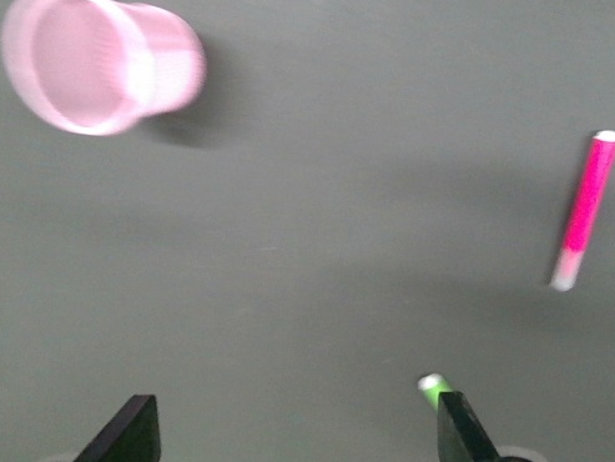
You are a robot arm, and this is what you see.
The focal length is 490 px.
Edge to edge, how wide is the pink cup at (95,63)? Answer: 8.5 cm
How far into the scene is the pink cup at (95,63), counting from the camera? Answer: 38.1 cm
